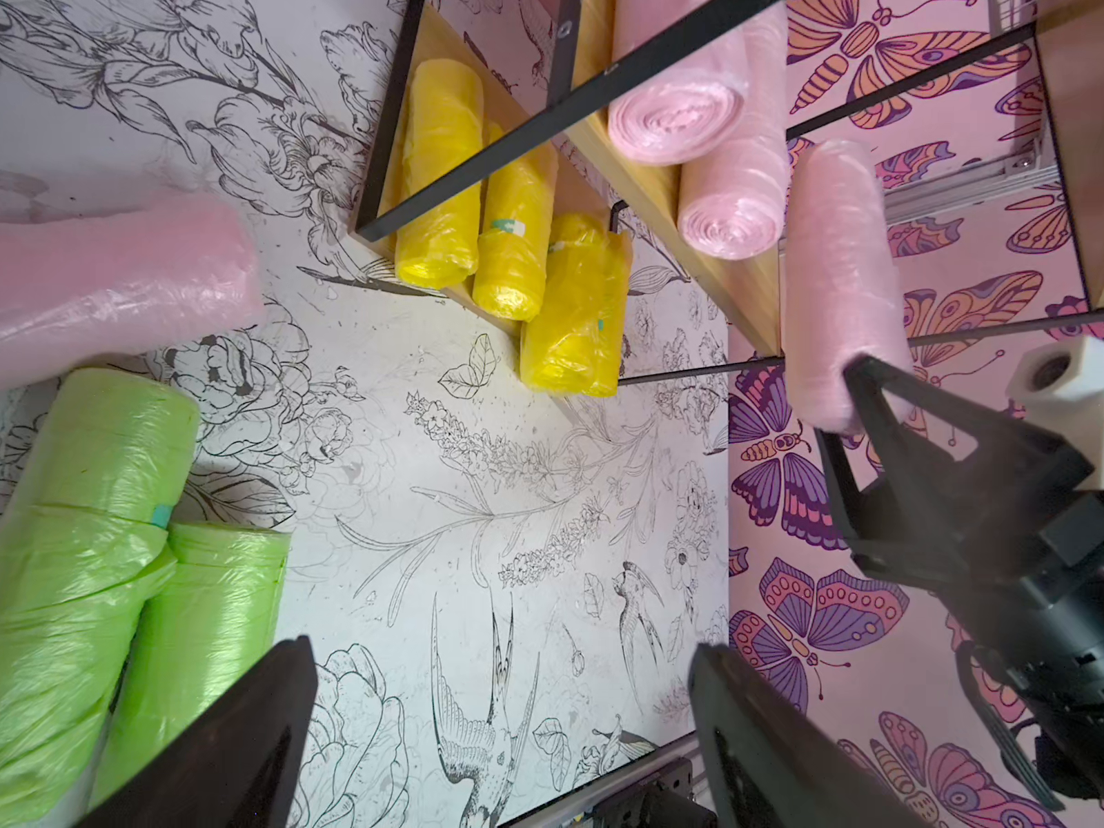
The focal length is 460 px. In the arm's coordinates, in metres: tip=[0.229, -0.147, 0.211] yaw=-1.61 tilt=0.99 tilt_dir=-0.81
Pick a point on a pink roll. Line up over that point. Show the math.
Pink roll: pixel (53, 294)
Where the gripper would land: (242, 576)
Gap right in the image ≈ -0.072 m
Gap up in the image ≈ 0.099 m
Image right, in the arm's axes = (cos(yaw), sin(yaw)) = (cos(-1.61), sin(-1.61)) = (-0.039, -0.999)
Image up, in the arm's axes = (-sin(yaw), cos(yaw)) = (0.999, -0.039)
Move = gap right × image right + gap up × image up = -0.072 × (-0.039, -0.999) + 0.099 × (0.999, -0.039) = (0.102, 0.068) m
New position = tip + move = (0.229, -0.147) + (0.102, 0.068) = (0.331, -0.079) m
Distance to move = √(0.102² + 0.068²) = 0.123 m
Lined up before the move (within 0.02 m)? 0.123 ≥ 0.02, so no
